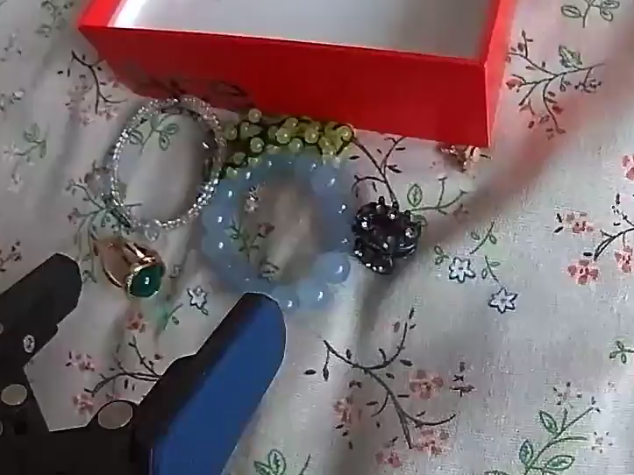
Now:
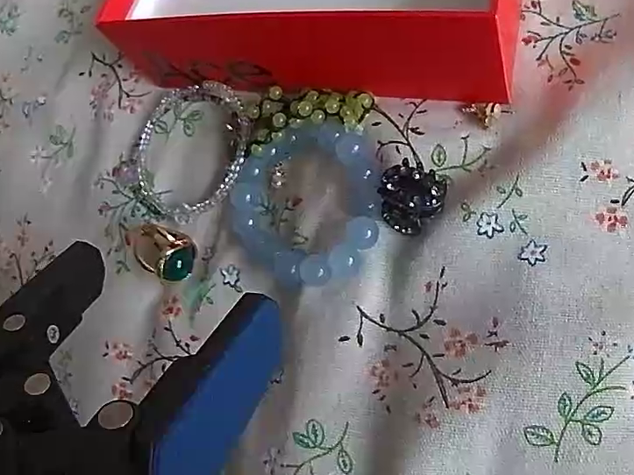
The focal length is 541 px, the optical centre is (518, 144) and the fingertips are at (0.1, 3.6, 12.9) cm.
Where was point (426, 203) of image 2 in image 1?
[399, 245]
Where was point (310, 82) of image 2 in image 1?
[290, 109]
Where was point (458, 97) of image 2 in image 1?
[437, 137]
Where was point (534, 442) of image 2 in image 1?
out of view
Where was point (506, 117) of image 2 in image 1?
[485, 162]
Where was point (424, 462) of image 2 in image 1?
out of view
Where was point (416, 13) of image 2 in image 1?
[403, 53]
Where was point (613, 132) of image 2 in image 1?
[590, 185]
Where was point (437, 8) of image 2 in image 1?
[424, 50]
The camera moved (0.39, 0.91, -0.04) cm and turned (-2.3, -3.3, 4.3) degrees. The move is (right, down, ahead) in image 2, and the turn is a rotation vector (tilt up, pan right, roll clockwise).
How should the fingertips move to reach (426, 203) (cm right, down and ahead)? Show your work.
In image 1: (399, 245)
Lens distortion: small
With the camera's turn undone = (399, 245) rotated by (2.3, 3.3, -4.3) degrees = (439, 229)
Disparity in y = 229 - 203 = 26 px
Pixels from centre = 229 - 144 = 85 px
Depth = (focal length * move down - pixels from centre * move ahead) / disparity = (541 * 0.91 - 85 * (-0.04)) / 26 = (492.31 - (-3.4)) / 26 = 495.71 / 26 = 19.1 cm
Right of the camera = (x - centre x) * depth / focal length = (426 - 518) * 19.1 / 541 = -3.2 cm
Down from the camera = (y - centre y) * depth / focal length = (203 - 144) * 19.1 / 541 = 2.1 cm
Offset = (right, down, depth) - fingertips = (-3.2, 2.1, 19.1) - (0.1, 3.6, 12.9) = (-3.3, -1.5, 6.2) cm
Between the fingers? no
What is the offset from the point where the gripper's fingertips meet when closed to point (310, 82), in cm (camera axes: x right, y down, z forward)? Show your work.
In image 1: (290, 109)
Lens distortion: too large to triangulate
Depth by eye: about 21.1 cm
Right of the camera: about -8.6 cm
Down from the camera: about -2.6 cm
Offset = (right, down, depth) - fingertips = (-8.6, -2.6, 21.1) - (0.1, 3.6, 12.9) = (-8.7, -6.2, 8.2) cm
Between the fingers? no
